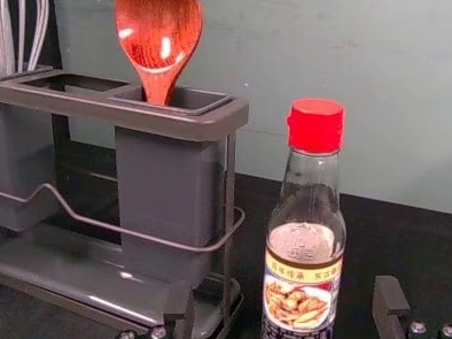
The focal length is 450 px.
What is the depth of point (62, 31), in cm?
96.3
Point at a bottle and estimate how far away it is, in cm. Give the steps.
Pixel: (302, 280)
Opposite edges: (267, 230), (345, 240)
Span in pixels = √((345 - 267)² + (240 - 230)²) = 79 px
Actual span ≈ 4.5 cm
Depth = focal length × actual span / span in pixels = 450 × 4.5 / 79 = 25.6 cm
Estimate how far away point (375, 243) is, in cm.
43.4
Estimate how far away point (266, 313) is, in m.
0.27
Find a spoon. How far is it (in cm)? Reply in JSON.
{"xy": [160, 22], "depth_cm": 29.9}
